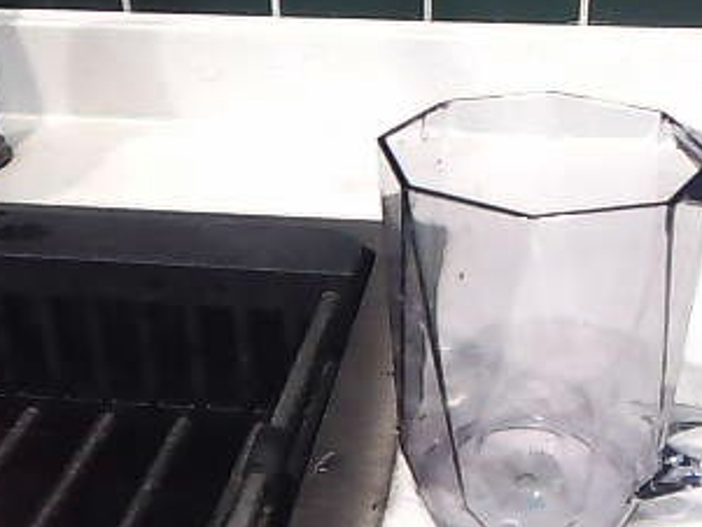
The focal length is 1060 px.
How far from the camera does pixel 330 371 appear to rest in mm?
359

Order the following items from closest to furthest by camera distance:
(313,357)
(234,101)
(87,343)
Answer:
1. (313,357)
2. (87,343)
3. (234,101)

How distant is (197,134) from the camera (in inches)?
21.66

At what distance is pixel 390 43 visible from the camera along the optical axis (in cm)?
52.1

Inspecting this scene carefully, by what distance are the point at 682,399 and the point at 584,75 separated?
0.226m

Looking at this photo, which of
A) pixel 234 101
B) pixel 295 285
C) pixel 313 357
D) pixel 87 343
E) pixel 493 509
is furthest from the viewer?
pixel 234 101

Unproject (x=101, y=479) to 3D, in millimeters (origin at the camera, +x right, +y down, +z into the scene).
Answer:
(-94, 81, 413)

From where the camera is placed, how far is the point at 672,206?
21.9cm

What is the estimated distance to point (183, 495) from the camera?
0.400 m

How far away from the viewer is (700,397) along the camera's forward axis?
33.2cm

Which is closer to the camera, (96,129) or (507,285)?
(507,285)

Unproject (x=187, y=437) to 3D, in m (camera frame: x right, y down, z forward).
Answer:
(-0.064, 0.069, 0.430)

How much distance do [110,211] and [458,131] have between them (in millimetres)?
235

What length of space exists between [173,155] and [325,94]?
8.2cm

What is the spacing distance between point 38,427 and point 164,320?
69mm

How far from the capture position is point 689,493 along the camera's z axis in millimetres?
291

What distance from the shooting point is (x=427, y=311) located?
0.240m

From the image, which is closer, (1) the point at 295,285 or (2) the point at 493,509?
(2) the point at 493,509

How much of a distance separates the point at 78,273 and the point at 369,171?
14.7 centimetres

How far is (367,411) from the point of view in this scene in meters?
0.324

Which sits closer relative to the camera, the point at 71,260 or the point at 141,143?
the point at 71,260

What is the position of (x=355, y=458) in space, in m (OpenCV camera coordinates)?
(0.001, 0.055, 0.305)
